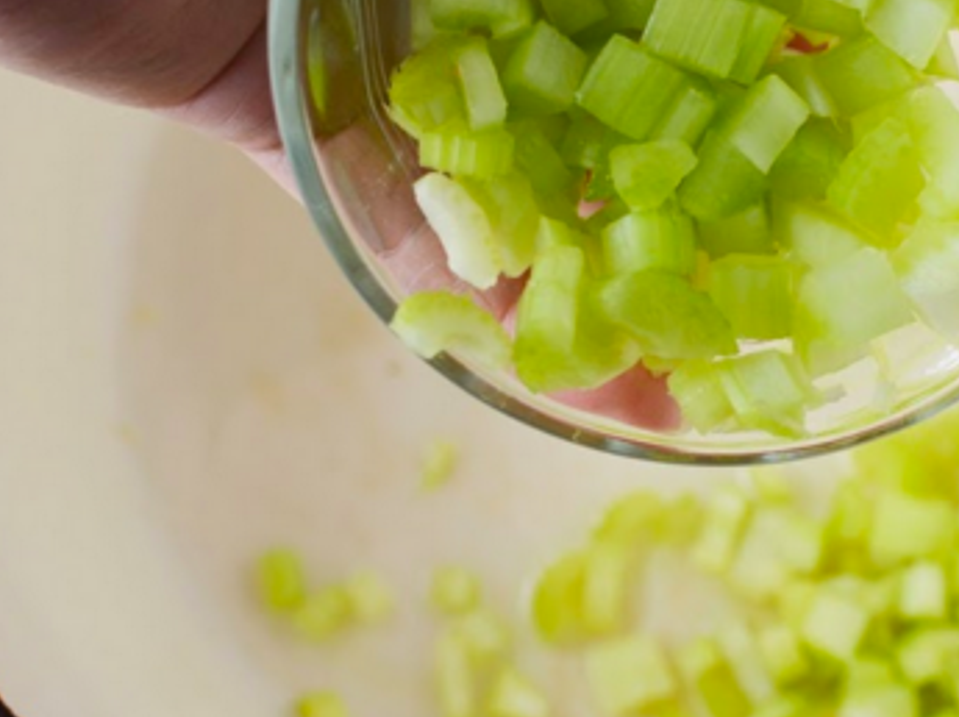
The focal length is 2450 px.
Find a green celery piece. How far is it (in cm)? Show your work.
Pixel: (704, 29)
Endpoints: (649, 23), (776, 31)
Span in pixels = sqrt((776 - 649)^2 + (31 - 23)^2) = 127 px
Real span ≈ 1.5 cm
Depth = focal length * real span / span in pixels = 2450 * 1.5 / 127 = 28.9 cm
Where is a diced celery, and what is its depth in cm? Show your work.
Pixel: (668, 318)
Endpoints: (607, 282), (749, 357)
Span in pixels = sqrt((749 - 607)^2 + (357 - 282)^2) = 161 px
Real span ≈ 1.8 cm
Depth = focal length * real span / span in pixels = 2450 * 1.8 / 161 = 27.4 cm
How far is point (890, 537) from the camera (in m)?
0.35
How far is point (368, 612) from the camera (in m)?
0.36
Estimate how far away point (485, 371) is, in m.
0.29
